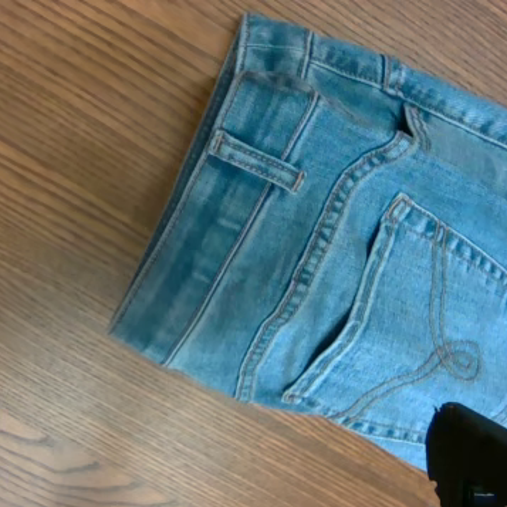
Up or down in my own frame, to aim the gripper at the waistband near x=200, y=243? Down.
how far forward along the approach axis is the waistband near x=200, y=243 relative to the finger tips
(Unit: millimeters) 142 millimeters.
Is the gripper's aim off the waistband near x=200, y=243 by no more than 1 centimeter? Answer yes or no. No.
